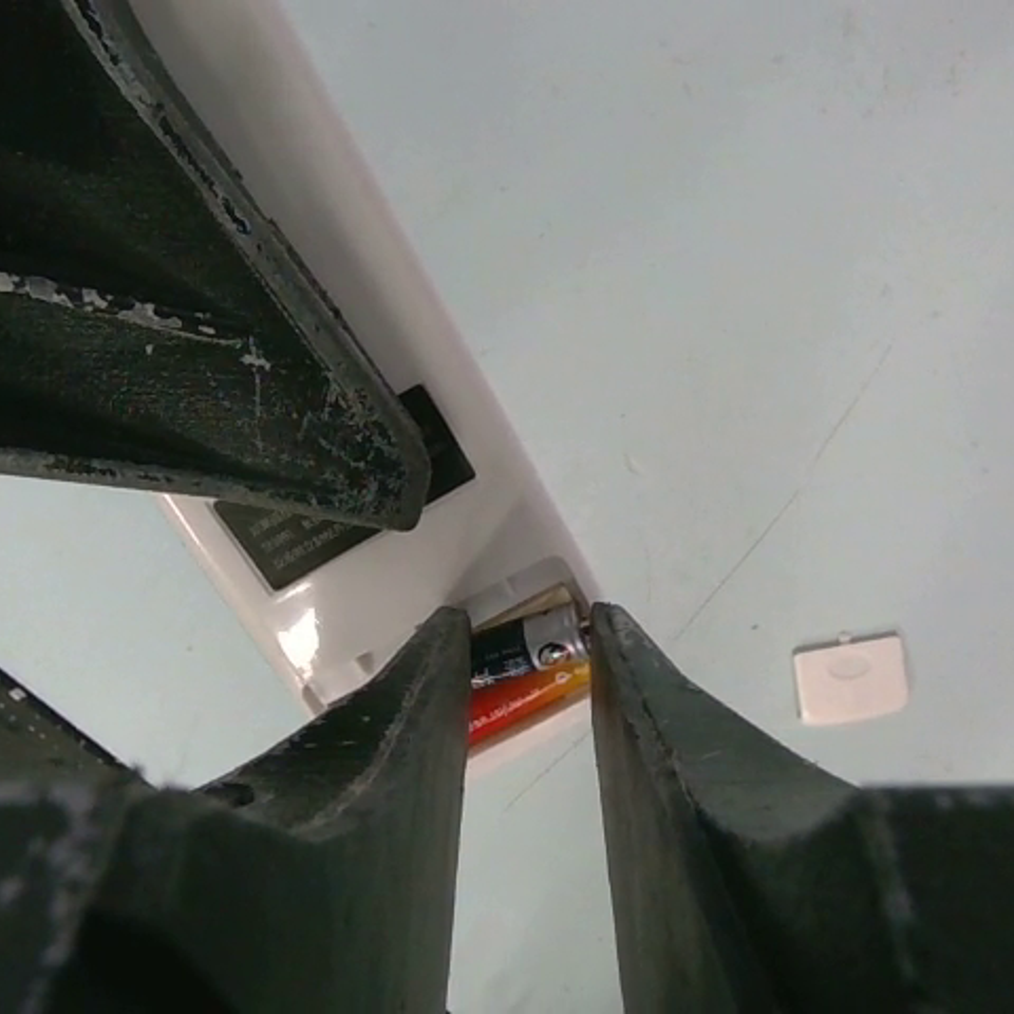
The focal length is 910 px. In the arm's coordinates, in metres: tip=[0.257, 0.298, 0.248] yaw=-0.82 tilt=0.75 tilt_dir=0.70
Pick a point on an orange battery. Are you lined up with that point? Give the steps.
Orange battery: pixel (520, 696)
Going straight down, the gripper lands at: (527, 612)
Offset right in the image ≈ -0.001 m
Offset up in the image ≈ -0.016 m
Image right, in the arm's axes = (cos(yaw), sin(yaw)) = (cos(-0.82), sin(-0.82)) = (0.682, -0.731)
Image up, in the arm's axes = (-sin(yaw), cos(yaw)) = (0.731, 0.682)
Move = offset right · image right + offset up · image up = -0.001 · (0.682, -0.731) + (-0.016) · (0.731, 0.682) = (-0.012, -0.010) m
Target = tip + move = (0.257, 0.298) + (-0.012, -0.010) = (0.245, 0.288) m
Distance to move = √((-0.012)² + (-0.010)²) = 0.016 m
Lined up (within 0.02 m)? 0.016 < 0.02, so yes
